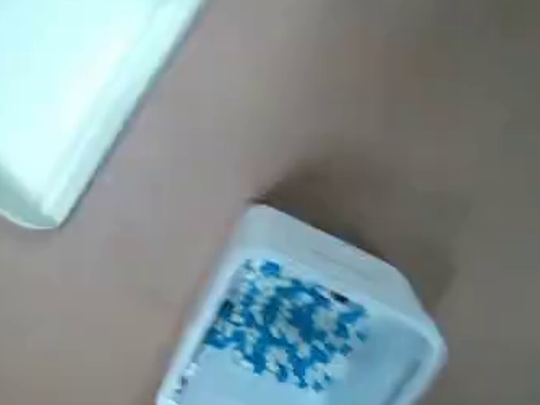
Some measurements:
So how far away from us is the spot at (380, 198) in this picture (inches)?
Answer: That's 19.8 inches.
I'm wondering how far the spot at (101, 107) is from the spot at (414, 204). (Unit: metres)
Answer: About 0.253 metres, straight-line.
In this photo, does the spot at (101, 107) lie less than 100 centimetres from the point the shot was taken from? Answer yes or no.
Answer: Yes
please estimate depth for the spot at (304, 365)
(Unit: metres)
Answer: About 0.534 metres from the camera.
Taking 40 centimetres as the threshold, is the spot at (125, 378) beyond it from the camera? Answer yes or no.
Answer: Yes
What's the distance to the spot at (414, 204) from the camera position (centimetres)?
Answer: 50.4 centimetres from the camera.
